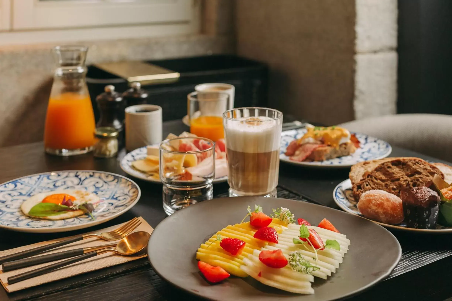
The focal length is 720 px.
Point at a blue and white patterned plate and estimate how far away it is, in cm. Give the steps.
Location: (346, 161)
Edges: (280, 148), (390, 152)
Size in the image = sqrt((390 - 280)^2 + (152 - 148)^2) = 110 px
Actual size ≈ 20.6 cm
Depth = focal length * actual size / size in the image = 720 * 20.6 / 110 = 134.8 cm
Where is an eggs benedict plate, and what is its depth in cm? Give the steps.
Location: (329, 147)
Edges: (280, 145), (390, 149)
Size in the image = sqrt((390 - 280)^2 + (149 - 145)^2) = 110 px
Actual size ≈ 20.1 cm
Depth = focal length * actual size / size in the image = 720 * 20.1 / 110 = 131.6 cm
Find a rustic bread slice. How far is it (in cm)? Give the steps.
Location: (396, 176)
Edges: (351, 187), (436, 167)
Size in the image = sqrt((436 - 351)^2 + (187 - 167)^2) = 87 px
Actual size ≈ 13.7 cm
Depth = focal length * actual size / size in the image = 720 * 13.7 / 87 = 113.4 cm
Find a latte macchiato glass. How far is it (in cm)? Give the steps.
Location: (252, 150)
Edges: (252, 107), (252, 195)
Size in the image = 195 - 107 = 88 px
Actual size ≈ 13.5 cm
Depth = focal length * actual size / size in the image = 720 * 13.5 / 88 = 110.5 cm
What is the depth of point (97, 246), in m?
0.98
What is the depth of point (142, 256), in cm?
96.8
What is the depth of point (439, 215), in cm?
102.5
